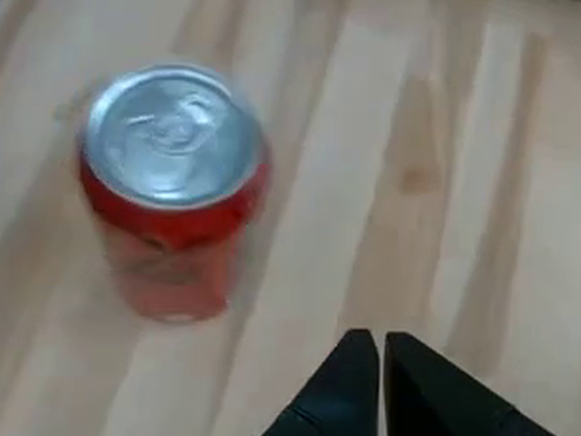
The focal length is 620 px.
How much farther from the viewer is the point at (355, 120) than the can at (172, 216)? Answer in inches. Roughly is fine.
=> about 7 in
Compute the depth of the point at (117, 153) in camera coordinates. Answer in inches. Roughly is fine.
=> about 8 in
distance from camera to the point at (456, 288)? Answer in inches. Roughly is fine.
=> about 13 in
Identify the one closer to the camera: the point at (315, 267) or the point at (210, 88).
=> the point at (210, 88)
